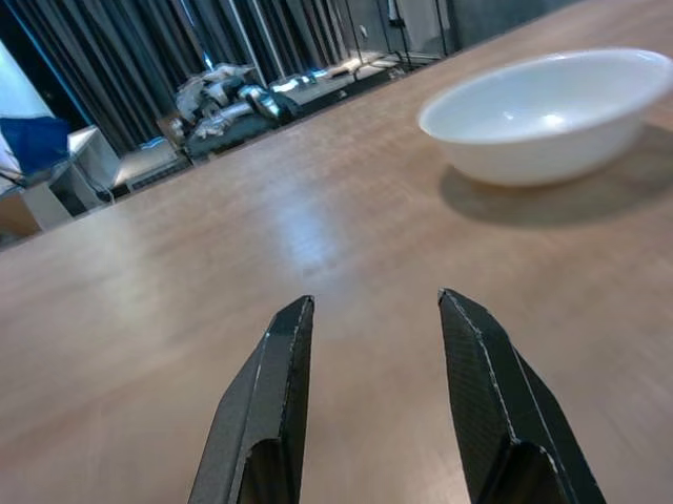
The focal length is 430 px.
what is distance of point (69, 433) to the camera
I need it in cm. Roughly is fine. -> 23
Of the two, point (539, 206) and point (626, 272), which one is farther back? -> point (539, 206)
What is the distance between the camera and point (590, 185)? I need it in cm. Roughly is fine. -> 25
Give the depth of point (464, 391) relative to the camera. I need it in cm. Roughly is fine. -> 8
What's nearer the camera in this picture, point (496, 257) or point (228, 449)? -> point (228, 449)
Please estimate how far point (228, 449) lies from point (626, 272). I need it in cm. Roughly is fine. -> 19
